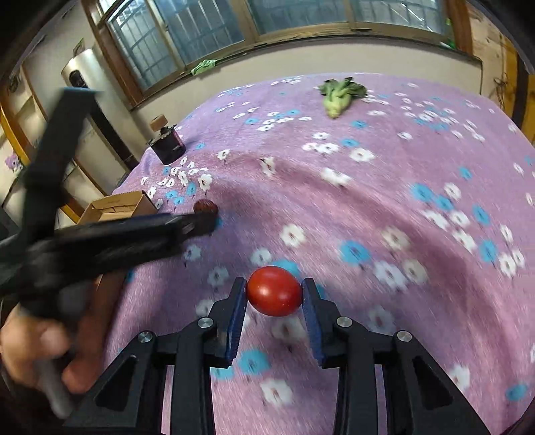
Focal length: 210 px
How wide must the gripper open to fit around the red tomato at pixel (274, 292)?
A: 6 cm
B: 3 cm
B
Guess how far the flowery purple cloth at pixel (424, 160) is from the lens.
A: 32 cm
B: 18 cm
B
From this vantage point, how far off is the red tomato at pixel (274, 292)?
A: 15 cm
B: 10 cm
B
